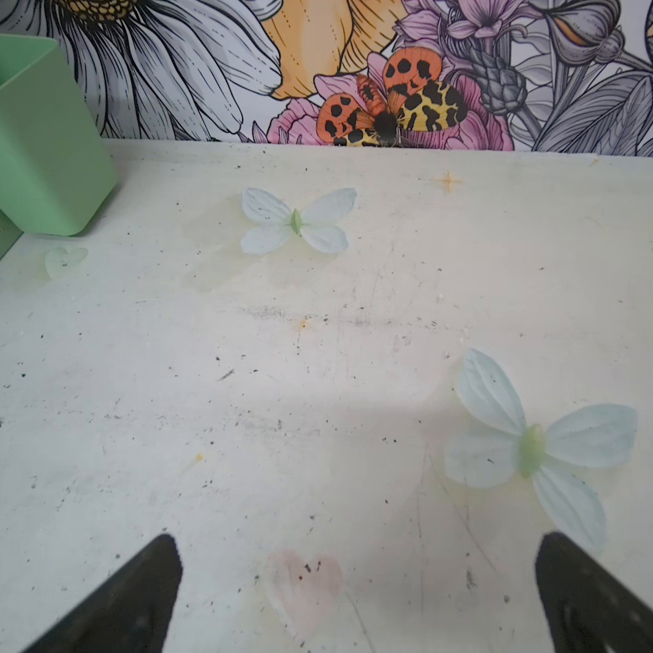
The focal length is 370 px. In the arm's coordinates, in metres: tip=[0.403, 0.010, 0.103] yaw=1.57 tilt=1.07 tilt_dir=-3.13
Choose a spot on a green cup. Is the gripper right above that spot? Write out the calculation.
Green cup: at (10, 135)
Spot straight below the gripper: (360, 582)
Error right in the image ~ -0.217 m
Error up in the image ~ 0.227 m
Image right, in the arm's axes = (cos(yaw), sin(yaw)) = (cos(1.57), sin(1.57)) = (0.001, 1.000)
Image up, in the arm's axes = (-sin(yaw), cos(yaw)) = (-1.000, 0.001)
Move = error right * image right + error up * image up = -0.217 * (0.001, 1.000) + 0.227 * (-1.000, 0.001) = (-0.227, -0.217) m
Goal = tip + move = (0.403, 0.010) + (-0.227, -0.217) = (0.176, -0.207) m
Length of the move = sqrt((-0.227)**2 + (-0.217)**2) = 0.314 m
Lined up (within 0.02 m)? 0.314 >= 0.02, so no
